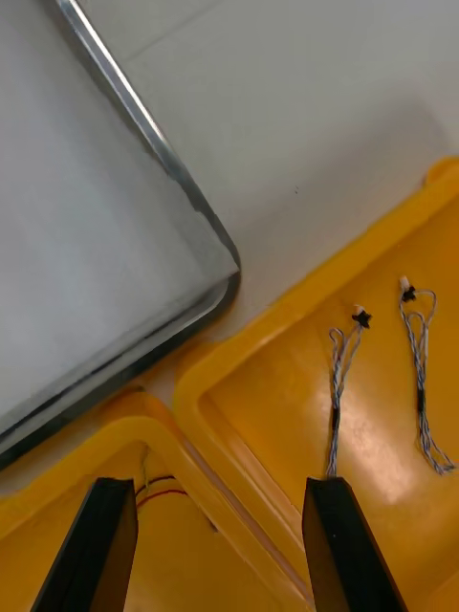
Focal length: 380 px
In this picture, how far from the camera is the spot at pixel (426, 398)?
314 mm.
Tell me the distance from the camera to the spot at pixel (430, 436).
318 mm.
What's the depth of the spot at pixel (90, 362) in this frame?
264 mm.
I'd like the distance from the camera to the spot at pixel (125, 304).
265 mm.
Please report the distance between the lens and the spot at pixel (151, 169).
261 mm.
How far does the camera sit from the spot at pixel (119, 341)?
266 mm.
